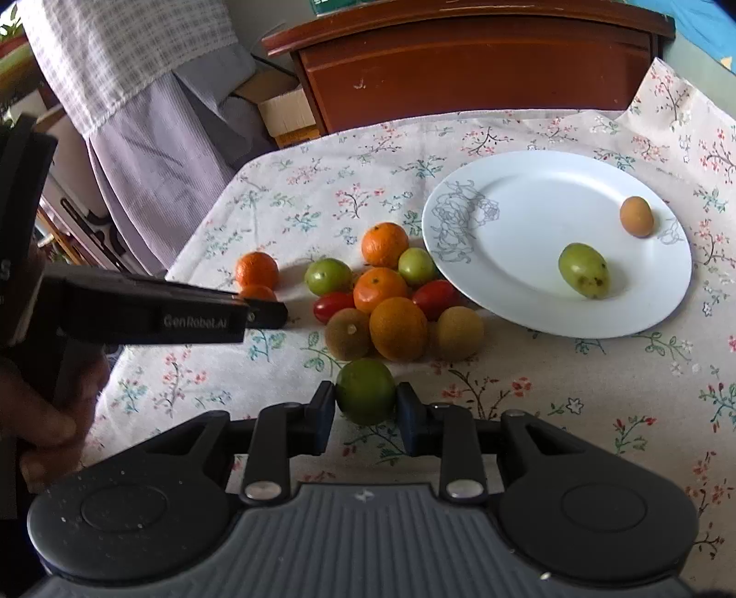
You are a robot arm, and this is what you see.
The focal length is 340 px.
- range offset the surface at (203, 145) behind the surface at (361, 395): 350 mm
- range offset the surface at (390, 400) behind the surface at (416, 404): 28 mm
- range offset the surface at (612, 79) behind the surface at (594, 500): 205 mm
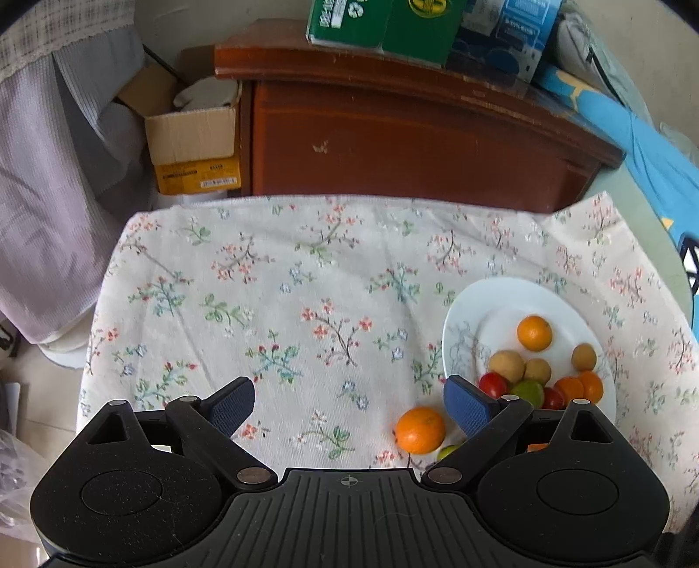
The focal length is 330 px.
- range offset the surface at (205, 340) behind the surface at (275, 465): 41 mm
- range offset the surface at (591, 178) behind the surface at (137, 361): 146 mm
- range offset the surface at (559, 229) behind the surface at (84, 225): 81 mm
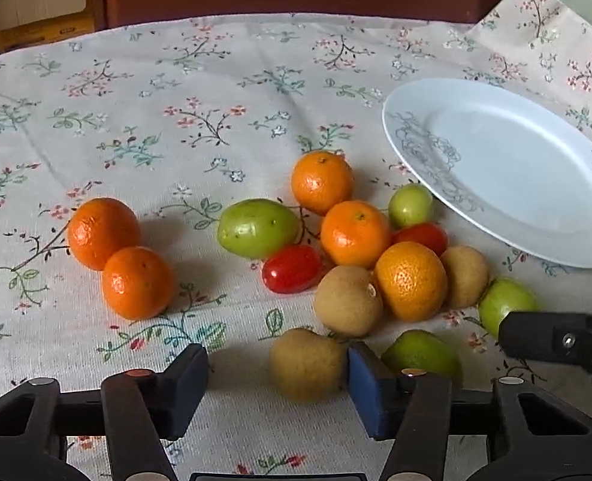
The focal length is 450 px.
- range offset the surface at (335, 60) behind the surface at (310, 278): 166 mm
- range offset the surface at (554, 45) behind the surface at (240, 281): 193 mm
- range offset the surface at (175, 97) behind the surface at (148, 302): 129 mm
